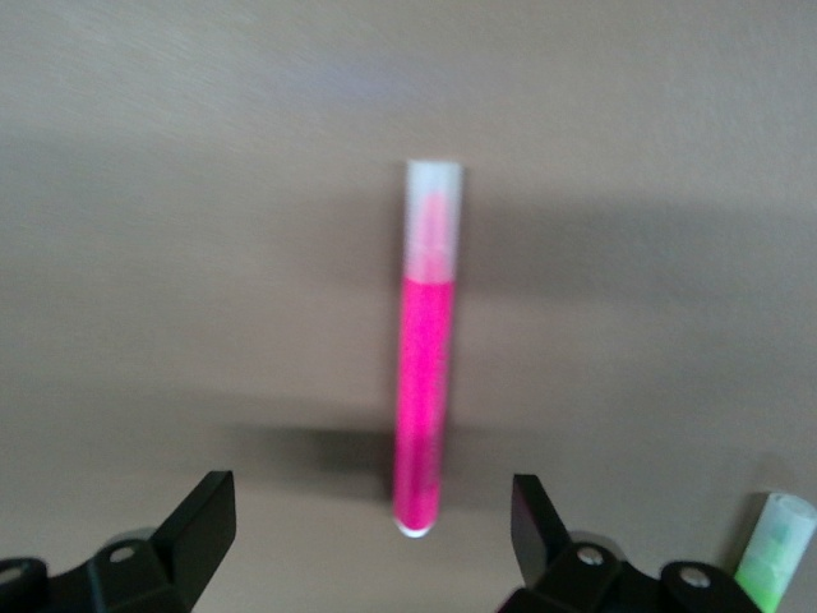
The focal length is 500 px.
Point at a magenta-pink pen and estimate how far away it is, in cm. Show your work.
Location: (423, 349)
Edge pixels: (413, 537), (435, 161)
Apparent span = √((435 - 413)² + (537 - 161)²) = 377 px
Actual span ≈ 13.1 cm
Distance = focal length · actual span / apparent span = 500 · 13.1 / 377 = 17.4 cm
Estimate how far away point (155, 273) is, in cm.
16.4
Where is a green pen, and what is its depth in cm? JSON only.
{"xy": [774, 551], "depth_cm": 18.7}
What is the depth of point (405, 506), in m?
0.176
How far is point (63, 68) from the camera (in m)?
0.145
